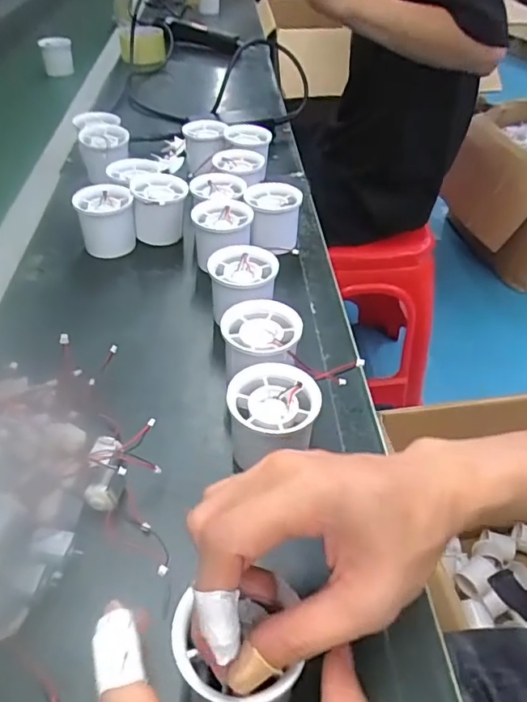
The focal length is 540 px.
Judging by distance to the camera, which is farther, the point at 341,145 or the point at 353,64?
the point at 341,145

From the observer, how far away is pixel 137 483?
34.0cm

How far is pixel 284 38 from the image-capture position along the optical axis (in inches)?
48.17

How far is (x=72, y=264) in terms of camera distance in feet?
1.714

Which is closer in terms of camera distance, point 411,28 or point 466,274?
point 411,28

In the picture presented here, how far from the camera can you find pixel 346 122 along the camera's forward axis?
102.4 centimetres

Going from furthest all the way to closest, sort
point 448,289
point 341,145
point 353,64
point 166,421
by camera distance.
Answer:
point 448,289 → point 341,145 → point 353,64 → point 166,421

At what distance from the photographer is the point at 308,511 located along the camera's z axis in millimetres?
199

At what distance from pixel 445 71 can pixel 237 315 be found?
587 mm

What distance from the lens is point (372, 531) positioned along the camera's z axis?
211 mm

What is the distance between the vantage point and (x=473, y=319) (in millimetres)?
1755

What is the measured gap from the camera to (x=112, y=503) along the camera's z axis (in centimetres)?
31.4

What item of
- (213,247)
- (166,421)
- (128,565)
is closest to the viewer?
(128,565)

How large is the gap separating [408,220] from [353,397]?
72.7 cm

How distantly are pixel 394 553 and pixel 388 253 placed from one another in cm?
92.2

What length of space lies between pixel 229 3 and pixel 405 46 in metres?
0.851

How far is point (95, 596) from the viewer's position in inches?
11.39

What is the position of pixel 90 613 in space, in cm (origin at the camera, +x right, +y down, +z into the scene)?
(-9.1, 13.8, 28.4)

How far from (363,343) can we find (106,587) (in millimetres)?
1342

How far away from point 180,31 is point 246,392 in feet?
3.367

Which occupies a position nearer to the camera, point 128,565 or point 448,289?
point 128,565

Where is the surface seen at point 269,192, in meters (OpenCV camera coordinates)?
(0.006, -0.159, 0.539)

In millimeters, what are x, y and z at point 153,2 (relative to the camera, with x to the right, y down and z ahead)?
(-276, -876, 1334)
